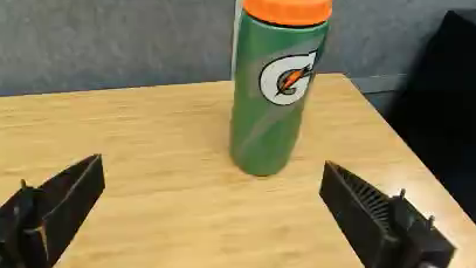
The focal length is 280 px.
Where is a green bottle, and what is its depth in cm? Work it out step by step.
Position in the image: (270, 96)
Opposite edges: (237, 61), (314, 75)
Span in the image = √((314 − 237)² + (75 − 61)²) = 78 px
Real span ≈ 6.7 cm
Depth = focal length × real span / span in the image = 280 × 6.7 / 78 = 24.1 cm
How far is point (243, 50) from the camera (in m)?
0.238
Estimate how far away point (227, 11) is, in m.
0.417
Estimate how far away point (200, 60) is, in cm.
46.2
